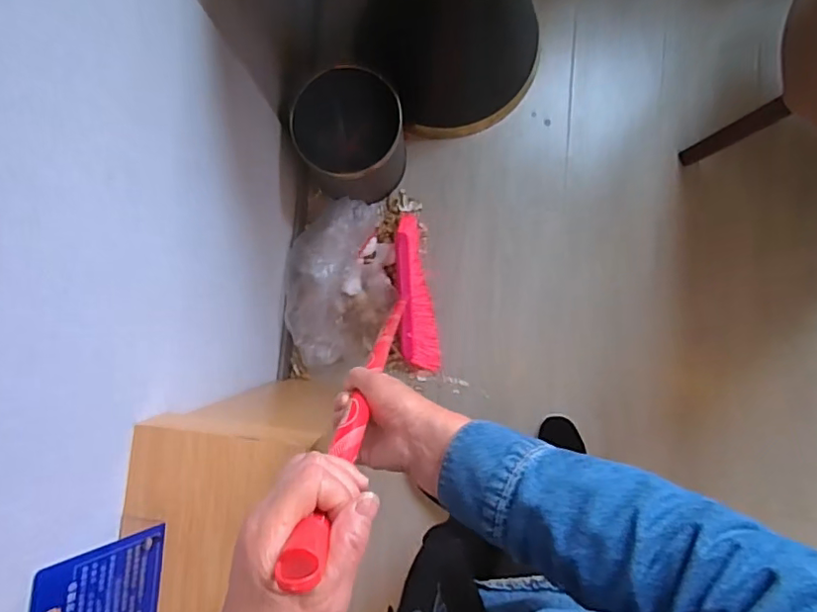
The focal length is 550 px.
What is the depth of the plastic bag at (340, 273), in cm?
118.1
